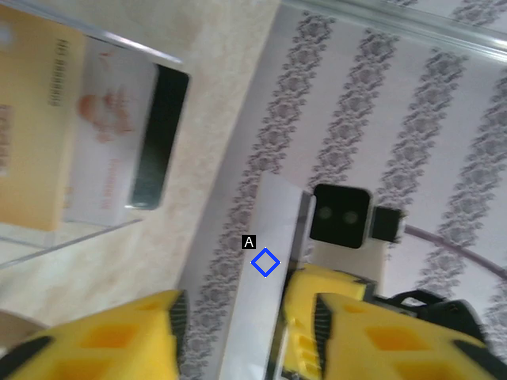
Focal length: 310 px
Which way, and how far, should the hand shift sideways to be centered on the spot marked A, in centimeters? right by 0.5
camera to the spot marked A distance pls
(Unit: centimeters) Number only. 11.1
